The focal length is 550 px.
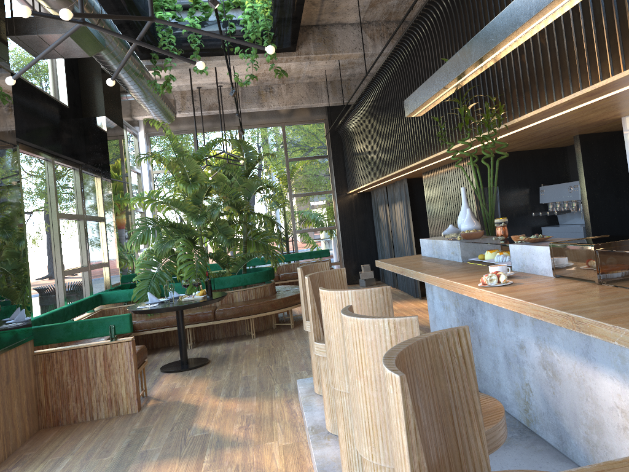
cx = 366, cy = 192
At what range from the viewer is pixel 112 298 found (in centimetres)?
739

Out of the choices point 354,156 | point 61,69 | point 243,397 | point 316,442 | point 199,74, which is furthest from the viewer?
point 354,156

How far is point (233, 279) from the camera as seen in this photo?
7727mm

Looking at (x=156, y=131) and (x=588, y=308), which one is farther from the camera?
(x=156, y=131)

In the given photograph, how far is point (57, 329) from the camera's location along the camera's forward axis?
15.3 ft

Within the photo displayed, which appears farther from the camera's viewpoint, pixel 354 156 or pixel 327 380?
pixel 354 156

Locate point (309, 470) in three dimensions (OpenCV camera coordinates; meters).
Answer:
(-0.34, 1.64, 3.22)

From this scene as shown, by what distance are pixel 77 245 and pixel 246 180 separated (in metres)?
2.48

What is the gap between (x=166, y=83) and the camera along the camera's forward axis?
7.09 metres

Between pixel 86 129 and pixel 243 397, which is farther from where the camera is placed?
pixel 86 129

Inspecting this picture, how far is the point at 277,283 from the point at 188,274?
166 inches

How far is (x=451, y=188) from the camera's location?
717cm

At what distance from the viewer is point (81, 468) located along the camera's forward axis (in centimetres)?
365

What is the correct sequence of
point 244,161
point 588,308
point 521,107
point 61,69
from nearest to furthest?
point 588,308, point 521,107, point 61,69, point 244,161

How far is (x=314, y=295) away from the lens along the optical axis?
353cm

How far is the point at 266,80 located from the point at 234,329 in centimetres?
539

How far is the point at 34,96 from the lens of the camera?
19.6ft

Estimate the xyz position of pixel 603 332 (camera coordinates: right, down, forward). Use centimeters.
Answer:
(71, 42, 164)

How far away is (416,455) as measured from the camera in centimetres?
111

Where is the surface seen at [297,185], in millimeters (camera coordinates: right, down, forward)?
(-1558, -159, 12323)

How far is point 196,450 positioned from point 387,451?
2502 mm

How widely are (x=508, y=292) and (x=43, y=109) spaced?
590 centimetres

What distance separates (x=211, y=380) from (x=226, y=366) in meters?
0.49
